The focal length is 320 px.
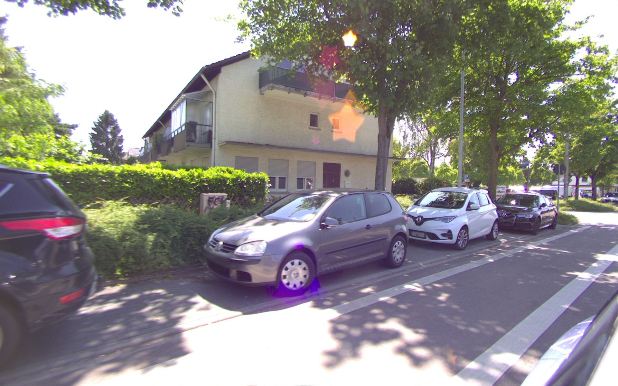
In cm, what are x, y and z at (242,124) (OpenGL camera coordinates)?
(-315, 315, -1601)

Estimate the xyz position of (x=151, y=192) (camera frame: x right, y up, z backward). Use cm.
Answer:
(-452, -8, -940)

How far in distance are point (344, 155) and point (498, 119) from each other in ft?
27.0

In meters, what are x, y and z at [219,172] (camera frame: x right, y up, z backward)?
(-2.93, 0.55, -10.99)

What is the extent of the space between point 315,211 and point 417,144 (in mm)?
24584

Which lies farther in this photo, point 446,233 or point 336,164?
point 336,164

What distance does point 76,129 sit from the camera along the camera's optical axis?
3660 cm

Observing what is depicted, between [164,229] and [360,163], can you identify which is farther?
[360,163]

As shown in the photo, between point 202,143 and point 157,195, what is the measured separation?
6.87 metres

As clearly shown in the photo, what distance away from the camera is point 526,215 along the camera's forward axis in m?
11.5

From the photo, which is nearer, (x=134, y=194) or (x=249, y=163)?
(x=134, y=194)

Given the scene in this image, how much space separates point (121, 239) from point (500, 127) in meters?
18.3

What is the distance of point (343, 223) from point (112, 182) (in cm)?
686

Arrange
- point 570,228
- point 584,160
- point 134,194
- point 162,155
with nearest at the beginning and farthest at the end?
point 134,194 < point 570,228 < point 162,155 < point 584,160

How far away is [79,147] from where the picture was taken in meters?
12.8

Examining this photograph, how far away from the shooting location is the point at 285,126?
17.3 meters

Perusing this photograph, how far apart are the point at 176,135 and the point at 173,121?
1620 mm

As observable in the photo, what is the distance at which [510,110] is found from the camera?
56.5 ft

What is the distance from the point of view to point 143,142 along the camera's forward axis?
107 feet

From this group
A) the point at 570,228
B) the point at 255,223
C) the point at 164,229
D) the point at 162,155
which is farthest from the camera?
the point at 162,155

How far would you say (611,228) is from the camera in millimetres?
13839

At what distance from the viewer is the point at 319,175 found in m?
18.6

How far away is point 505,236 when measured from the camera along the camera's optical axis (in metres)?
10.8
